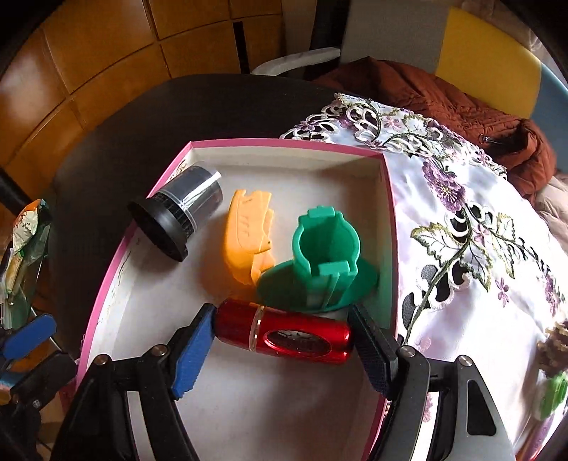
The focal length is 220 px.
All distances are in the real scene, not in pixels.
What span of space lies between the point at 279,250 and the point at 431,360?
0.382 feet

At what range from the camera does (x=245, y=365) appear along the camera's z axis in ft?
0.382

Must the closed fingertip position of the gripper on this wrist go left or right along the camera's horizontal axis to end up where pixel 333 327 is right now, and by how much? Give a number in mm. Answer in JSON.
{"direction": "right", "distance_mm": 23}

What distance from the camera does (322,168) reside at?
183 mm

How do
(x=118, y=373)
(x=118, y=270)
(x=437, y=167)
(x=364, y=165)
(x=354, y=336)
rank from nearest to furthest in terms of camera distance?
(x=118, y=373)
(x=354, y=336)
(x=118, y=270)
(x=364, y=165)
(x=437, y=167)

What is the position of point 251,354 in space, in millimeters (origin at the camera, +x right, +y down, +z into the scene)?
(-19, 64, 120)

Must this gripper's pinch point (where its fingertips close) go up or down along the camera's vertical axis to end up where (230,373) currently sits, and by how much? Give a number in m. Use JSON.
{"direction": "down", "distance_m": 0.040}

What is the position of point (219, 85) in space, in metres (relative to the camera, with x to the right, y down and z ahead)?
(-0.133, -0.345, 0.353)

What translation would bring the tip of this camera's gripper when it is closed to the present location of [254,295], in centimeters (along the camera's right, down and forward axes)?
(-1.9, -0.6, 0.9)

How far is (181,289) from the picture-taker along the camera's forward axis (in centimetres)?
14.3

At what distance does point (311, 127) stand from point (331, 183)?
0.324 feet

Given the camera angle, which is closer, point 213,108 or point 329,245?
point 329,245

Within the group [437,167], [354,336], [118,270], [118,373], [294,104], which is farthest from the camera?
[294,104]

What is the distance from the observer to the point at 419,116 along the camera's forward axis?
0.212 metres

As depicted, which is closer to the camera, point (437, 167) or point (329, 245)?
point (329, 245)

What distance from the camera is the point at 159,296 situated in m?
0.142

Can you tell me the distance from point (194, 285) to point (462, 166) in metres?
0.324

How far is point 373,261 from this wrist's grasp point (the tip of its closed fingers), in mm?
67

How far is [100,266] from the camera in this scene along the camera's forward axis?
16.4cm

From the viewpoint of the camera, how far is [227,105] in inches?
11.32

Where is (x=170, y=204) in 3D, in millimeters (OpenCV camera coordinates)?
(-71, -28, 125)

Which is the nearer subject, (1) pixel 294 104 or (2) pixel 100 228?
(2) pixel 100 228

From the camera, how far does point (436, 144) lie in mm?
202

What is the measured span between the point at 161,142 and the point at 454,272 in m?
0.383

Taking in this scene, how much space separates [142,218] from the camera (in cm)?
13.4

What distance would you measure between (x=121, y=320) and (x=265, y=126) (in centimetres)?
25.8

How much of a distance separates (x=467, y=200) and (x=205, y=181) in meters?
0.253
